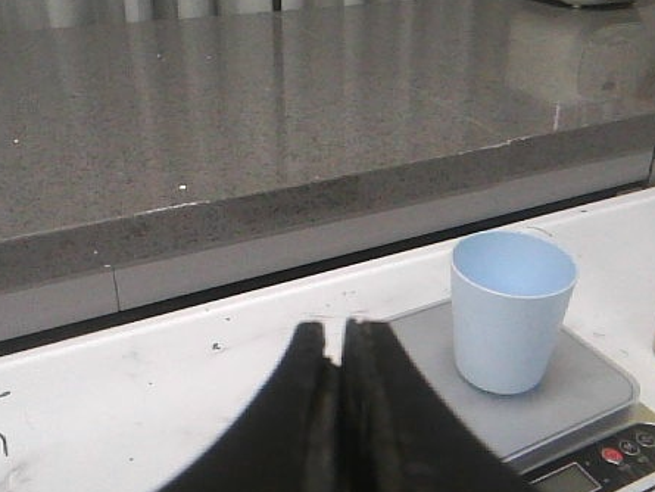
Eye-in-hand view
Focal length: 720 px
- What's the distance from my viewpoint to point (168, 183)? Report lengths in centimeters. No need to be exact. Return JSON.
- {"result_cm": 59}
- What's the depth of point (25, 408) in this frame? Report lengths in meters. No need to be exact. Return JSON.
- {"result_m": 0.50}
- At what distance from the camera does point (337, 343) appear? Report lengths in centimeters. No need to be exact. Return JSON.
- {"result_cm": 57}
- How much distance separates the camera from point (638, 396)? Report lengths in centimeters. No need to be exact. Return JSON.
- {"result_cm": 46}
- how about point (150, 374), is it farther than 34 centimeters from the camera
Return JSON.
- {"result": true}
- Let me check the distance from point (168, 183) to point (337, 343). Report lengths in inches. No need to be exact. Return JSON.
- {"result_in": 7}
